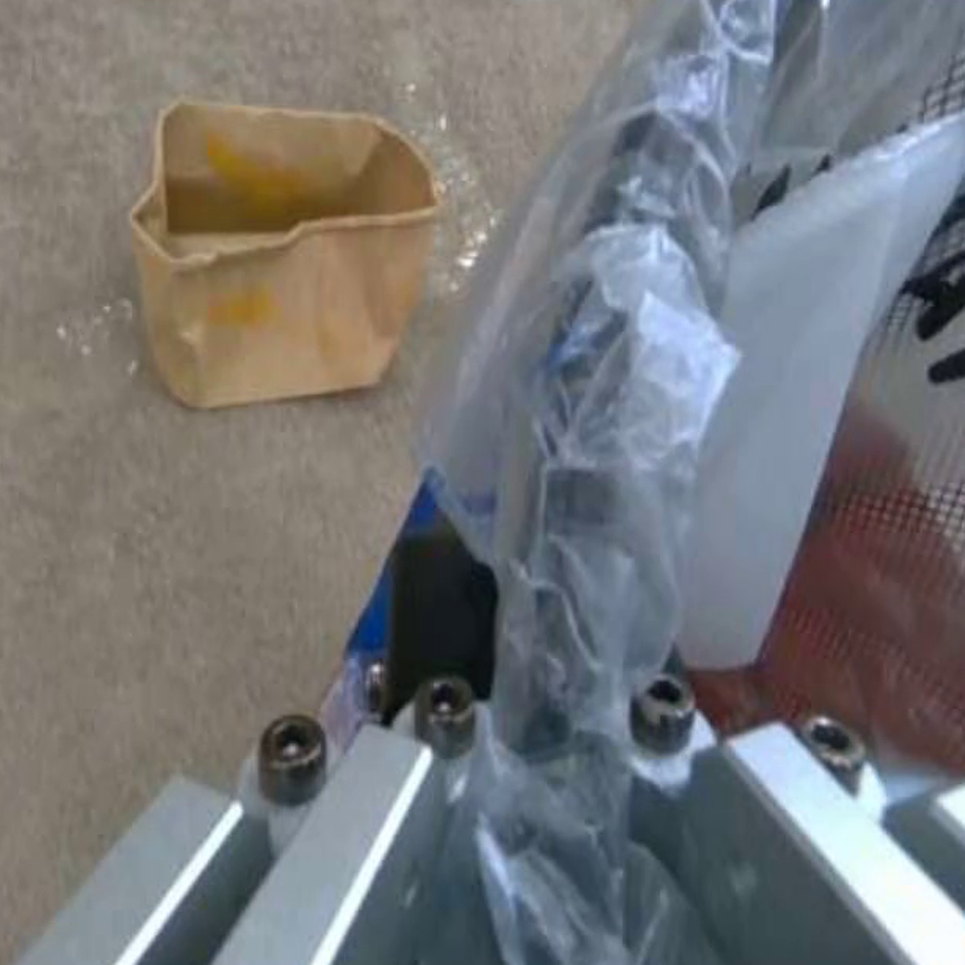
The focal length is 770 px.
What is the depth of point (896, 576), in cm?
22.2
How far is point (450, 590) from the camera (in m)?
0.122
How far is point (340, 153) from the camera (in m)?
0.460
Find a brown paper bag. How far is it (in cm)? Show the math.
Location: (278, 269)
Edge pixels: (132, 250), (427, 270)
Size in pixels = sqrt((427 - 132)^2 + (270 - 250)^2) = 296 px
Actual size: about 16.6 cm
Depth = focal length * actual size / size in pixels = 770 * 16.6 / 296 = 43.2 cm
